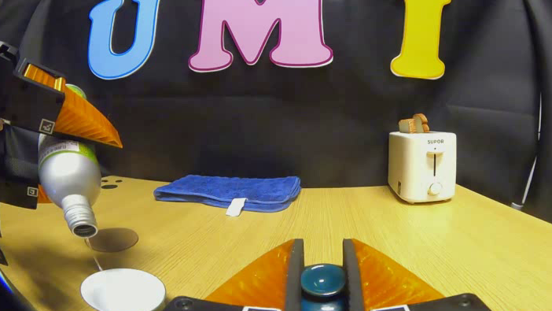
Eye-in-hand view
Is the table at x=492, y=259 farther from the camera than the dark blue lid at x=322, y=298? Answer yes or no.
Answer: Yes
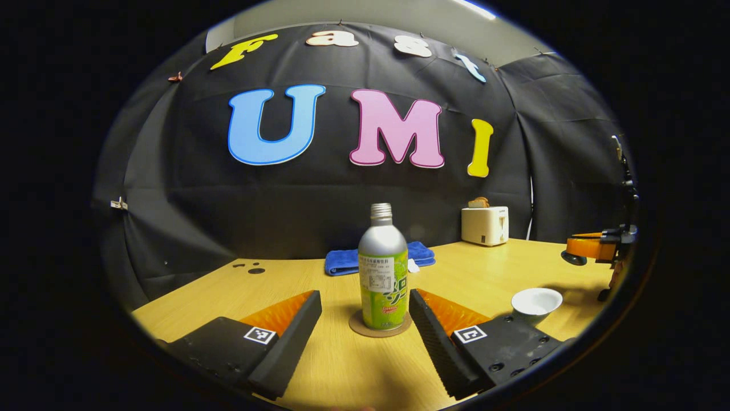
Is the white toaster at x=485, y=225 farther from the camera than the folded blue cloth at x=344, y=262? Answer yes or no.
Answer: Yes
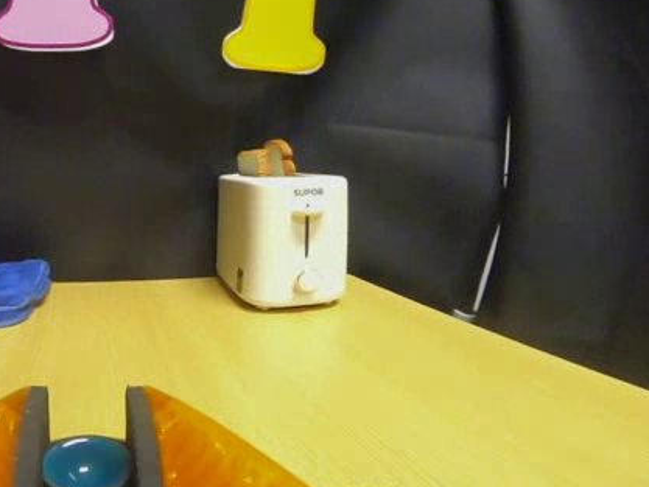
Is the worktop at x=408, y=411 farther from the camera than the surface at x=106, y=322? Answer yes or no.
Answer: No
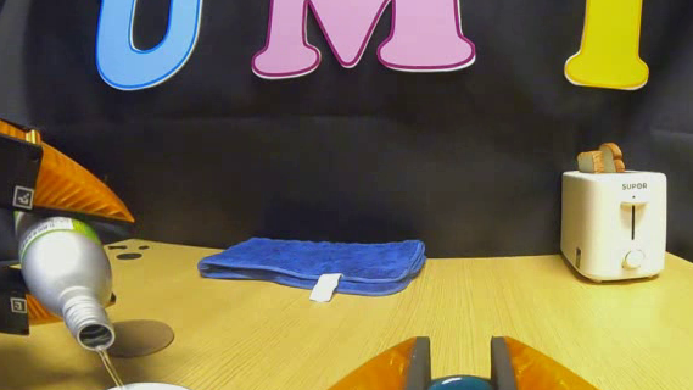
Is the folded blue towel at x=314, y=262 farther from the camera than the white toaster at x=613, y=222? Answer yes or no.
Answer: Yes
